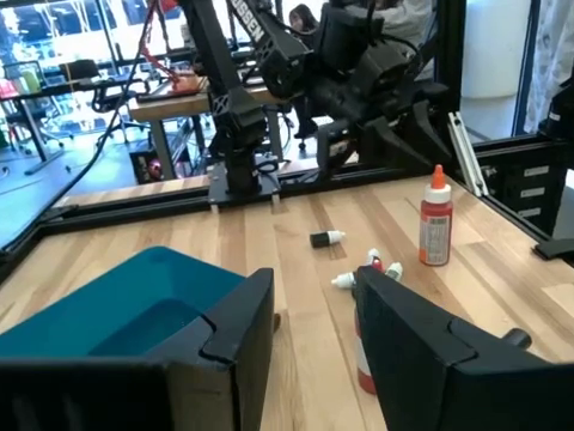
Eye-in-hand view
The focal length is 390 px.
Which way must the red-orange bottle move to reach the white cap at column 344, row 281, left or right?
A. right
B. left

B.

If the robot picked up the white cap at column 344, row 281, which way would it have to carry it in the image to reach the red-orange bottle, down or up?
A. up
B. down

A.

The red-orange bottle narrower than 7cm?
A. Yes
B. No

A.

